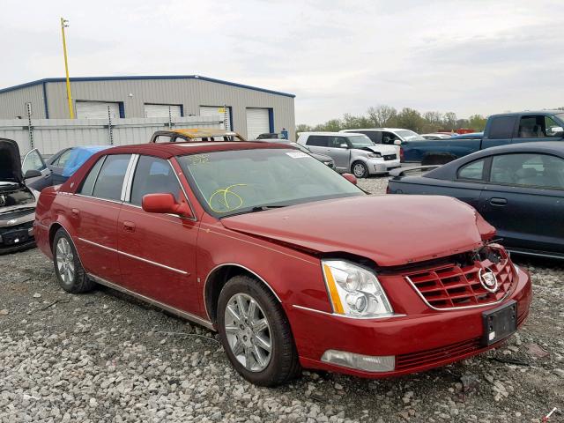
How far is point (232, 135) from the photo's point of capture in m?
12.4

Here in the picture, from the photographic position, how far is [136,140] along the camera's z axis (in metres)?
21.9

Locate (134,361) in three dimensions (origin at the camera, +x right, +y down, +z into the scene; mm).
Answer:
(-1060, 1079, 3975)

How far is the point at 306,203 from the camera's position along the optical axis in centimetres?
397

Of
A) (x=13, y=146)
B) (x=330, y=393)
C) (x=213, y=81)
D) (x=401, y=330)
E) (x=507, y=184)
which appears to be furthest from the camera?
(x=213, y=81)

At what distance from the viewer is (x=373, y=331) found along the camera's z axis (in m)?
2.80

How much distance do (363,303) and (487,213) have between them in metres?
3.57

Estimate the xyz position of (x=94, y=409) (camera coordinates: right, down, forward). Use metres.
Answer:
(-1.13, 1.19, 3.34)

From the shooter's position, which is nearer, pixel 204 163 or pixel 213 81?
pixel 204 163

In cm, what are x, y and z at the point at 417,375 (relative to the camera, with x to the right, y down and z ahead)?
(85, 104, 349)

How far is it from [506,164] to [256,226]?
3.81 m

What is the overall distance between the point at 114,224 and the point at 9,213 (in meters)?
4.28

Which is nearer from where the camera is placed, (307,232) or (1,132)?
(307,232)

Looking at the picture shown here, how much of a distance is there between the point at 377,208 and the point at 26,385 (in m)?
2.62

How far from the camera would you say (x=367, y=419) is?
119 inches

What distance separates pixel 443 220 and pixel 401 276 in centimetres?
63

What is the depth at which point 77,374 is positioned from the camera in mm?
3809

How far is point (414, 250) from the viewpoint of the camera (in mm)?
2961

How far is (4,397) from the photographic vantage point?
3.52m

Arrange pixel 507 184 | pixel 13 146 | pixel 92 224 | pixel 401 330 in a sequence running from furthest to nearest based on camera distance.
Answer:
pixel 13 146
pixel 507 184
pixel 92 224
pixel 401 330

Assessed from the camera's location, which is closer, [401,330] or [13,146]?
[401,330]

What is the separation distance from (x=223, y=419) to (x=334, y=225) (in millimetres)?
1279

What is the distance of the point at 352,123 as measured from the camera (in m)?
56.5
